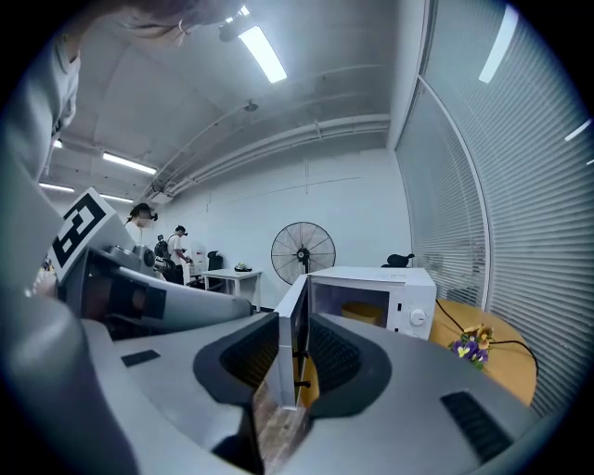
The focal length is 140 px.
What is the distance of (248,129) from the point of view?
2.069m

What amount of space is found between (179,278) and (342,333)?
10.361 ft

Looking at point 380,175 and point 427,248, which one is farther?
point 380,175

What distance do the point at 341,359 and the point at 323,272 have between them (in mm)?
508

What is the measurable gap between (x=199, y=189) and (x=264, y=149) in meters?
2.362

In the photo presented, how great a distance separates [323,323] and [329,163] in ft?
7.892

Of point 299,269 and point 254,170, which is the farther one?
point 254,170

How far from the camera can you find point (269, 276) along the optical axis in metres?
2.249

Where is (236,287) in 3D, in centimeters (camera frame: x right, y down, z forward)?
(-84.8, 64.3, 182.0)

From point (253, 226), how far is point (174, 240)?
1724 millimetres

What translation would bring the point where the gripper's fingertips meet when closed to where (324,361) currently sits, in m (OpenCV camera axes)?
(0.026, 0.030, -0.028)

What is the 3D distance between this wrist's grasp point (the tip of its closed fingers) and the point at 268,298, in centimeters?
236.0

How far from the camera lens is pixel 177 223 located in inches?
132.87

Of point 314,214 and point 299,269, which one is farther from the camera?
point 314,214

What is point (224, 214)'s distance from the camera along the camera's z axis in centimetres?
269.7

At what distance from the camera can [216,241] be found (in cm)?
271.3

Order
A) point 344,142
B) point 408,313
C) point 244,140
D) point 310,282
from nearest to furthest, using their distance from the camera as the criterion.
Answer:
1. point 408,313
2. point 310,282
3. point 344,142
4. point 244,140

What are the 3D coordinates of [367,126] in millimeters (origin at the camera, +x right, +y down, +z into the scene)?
(965, -1580, 1495)

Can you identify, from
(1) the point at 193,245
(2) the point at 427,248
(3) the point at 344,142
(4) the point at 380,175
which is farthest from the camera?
(1) the point at 193,245

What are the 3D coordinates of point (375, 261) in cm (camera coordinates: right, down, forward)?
(101.0, 25.8, 166.3)

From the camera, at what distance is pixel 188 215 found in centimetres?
318.0

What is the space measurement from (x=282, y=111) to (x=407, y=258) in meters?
2.692

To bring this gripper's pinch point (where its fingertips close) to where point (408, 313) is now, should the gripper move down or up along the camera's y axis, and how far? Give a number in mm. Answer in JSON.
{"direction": "down", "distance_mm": 133}

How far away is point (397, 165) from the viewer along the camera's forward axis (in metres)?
1.488

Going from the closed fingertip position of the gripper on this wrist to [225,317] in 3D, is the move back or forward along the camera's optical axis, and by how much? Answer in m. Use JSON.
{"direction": "back", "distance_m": 0.026}

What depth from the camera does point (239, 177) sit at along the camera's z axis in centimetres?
264.8

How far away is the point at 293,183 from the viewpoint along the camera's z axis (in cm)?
222.4
